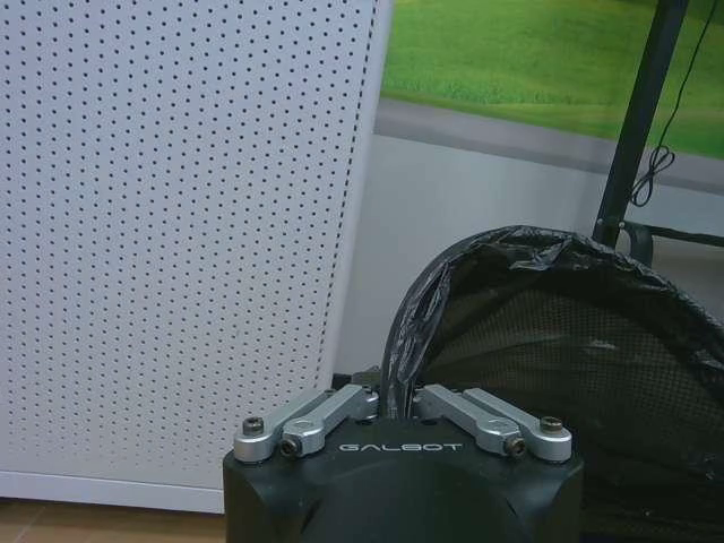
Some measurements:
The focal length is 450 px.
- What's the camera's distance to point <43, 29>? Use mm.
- Roughly 504 millimeters
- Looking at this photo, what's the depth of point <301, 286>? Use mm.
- Roughly 596 millimeters
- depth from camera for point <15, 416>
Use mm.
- Roughly 605 millimeters
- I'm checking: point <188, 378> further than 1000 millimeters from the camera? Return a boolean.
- False
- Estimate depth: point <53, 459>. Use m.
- Roughly 0.624 meters
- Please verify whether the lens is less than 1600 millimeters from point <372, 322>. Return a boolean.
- True
